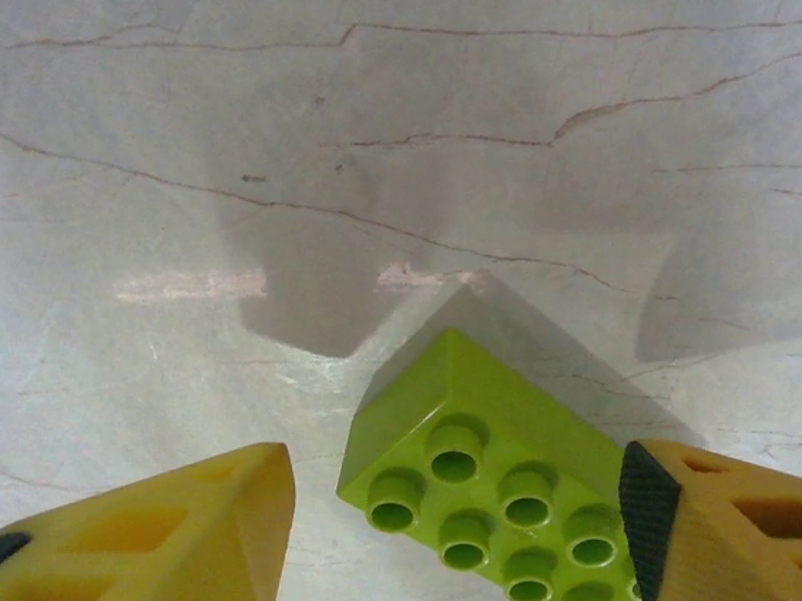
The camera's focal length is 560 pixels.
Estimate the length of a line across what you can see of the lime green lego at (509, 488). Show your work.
Real size ≈ 3.7 cm
Endpoints: (453, 567), (566, 408)
Size in pixels = sqrt((566 - 453)^2 + (567 - 408)^2) = 195 px
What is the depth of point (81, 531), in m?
0.064
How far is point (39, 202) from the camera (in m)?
0.094
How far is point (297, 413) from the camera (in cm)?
11.5
